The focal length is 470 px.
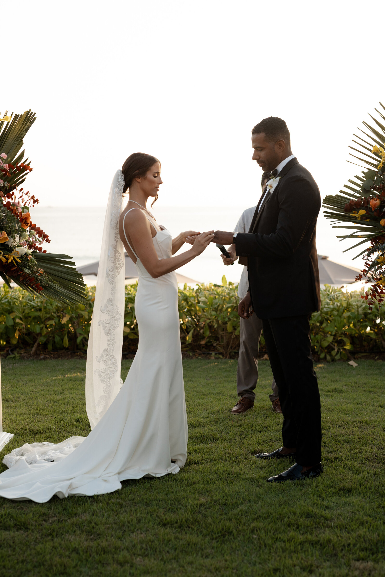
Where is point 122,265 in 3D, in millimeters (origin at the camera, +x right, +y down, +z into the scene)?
(-569, -188, 3846)

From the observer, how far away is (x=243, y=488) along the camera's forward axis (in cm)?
308

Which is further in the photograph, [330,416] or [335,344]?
[335,344]

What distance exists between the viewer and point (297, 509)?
2.77 meters

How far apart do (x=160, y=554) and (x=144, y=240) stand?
2008 millimetres

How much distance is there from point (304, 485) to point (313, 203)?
1.86m

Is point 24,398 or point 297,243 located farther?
point 24,398

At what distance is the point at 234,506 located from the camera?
9.39 ft

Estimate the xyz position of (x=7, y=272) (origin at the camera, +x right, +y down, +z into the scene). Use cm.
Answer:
(-150, -13, 382)

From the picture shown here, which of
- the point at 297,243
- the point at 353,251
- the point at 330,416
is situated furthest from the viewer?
the point at 353,251

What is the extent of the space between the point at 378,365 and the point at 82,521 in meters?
4.92

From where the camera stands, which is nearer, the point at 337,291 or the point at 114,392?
the point at 114,392

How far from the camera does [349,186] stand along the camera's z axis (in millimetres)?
3359

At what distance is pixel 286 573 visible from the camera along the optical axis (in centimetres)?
221

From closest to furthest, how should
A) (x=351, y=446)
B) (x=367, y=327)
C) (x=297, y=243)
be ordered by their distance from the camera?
(x=297, y=243) < (x=351, y=446) < (x=367, y=327)

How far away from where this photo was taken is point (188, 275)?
32938 millimetres

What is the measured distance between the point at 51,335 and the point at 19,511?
177 inches

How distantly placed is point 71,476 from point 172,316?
1319mm

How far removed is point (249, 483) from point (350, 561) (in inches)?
37.1

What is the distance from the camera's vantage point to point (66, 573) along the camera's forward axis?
7.37 ft

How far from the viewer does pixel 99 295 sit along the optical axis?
12.5ft

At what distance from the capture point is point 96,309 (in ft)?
12.6

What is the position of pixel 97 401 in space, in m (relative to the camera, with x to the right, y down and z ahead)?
(-0.79, 0.94, 3.91)
